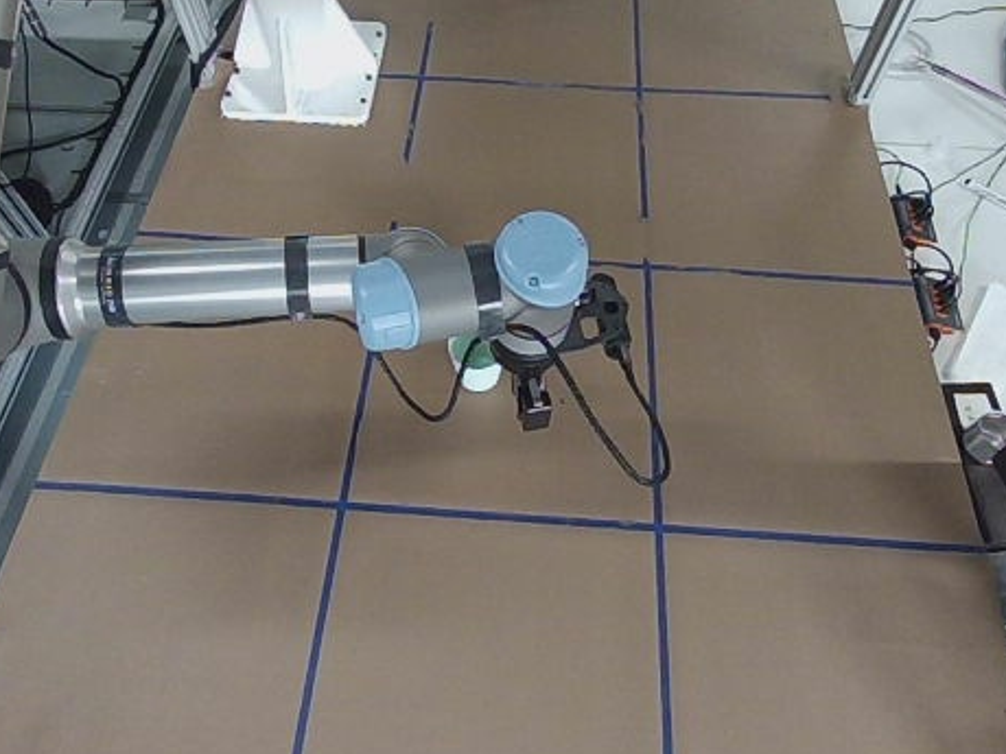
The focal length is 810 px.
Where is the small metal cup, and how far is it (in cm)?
(987, 436), 108.8 cm
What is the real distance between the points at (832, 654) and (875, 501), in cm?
20.6
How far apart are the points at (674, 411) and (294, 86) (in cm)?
82.7
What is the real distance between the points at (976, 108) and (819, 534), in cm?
102.8
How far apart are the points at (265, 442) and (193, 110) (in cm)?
66.6
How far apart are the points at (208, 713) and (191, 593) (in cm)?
13.5
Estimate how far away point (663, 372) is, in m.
1.14
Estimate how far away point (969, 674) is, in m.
0.91
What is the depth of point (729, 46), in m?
1.53
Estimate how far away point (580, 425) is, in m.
1.08
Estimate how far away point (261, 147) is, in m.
1.38
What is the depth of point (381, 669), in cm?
91.5
